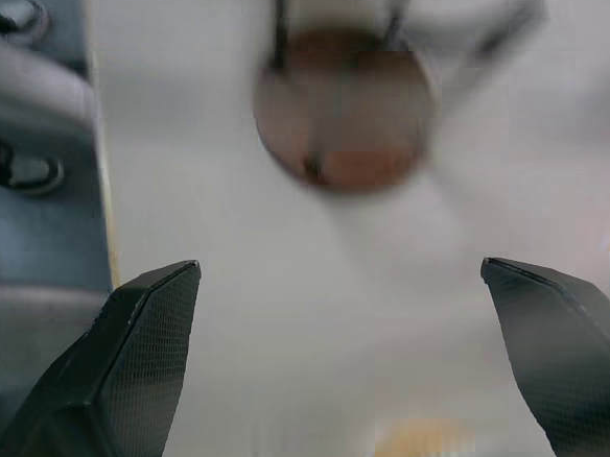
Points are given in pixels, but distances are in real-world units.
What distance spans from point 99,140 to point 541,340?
0.765 ft

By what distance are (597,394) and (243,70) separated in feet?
0.773

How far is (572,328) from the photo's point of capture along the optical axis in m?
0.071

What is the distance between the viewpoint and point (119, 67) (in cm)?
23.9

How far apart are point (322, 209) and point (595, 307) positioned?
17.7 centimetres

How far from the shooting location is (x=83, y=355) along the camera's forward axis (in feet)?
0.203

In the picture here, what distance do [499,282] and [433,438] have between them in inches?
6.24

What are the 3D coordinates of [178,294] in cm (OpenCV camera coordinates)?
(-2.7, 1.4, 8.8)

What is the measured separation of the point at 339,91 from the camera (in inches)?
9.92

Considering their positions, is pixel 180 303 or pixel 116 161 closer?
pixel 180 303

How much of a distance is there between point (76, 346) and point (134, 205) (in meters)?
0.177

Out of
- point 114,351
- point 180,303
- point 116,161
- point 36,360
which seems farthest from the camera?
point 36,360

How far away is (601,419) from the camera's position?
6.4 cm

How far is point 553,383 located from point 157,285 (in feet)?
0.250

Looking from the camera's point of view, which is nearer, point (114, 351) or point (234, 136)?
point (114, 351)

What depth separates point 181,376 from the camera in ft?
0.285

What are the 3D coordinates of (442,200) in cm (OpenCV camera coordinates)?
(8.3, -1.7, 25.0)

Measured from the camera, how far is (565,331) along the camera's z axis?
2.84 inches

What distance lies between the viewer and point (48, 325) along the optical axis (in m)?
0.369

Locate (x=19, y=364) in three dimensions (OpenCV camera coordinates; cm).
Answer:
(-24.5, 11.7, 34.5)

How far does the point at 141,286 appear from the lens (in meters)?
0.077

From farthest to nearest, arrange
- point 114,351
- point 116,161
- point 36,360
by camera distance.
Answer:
point 36,360, point 116,161, point 114,351

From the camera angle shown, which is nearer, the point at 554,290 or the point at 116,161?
the point at 554,290
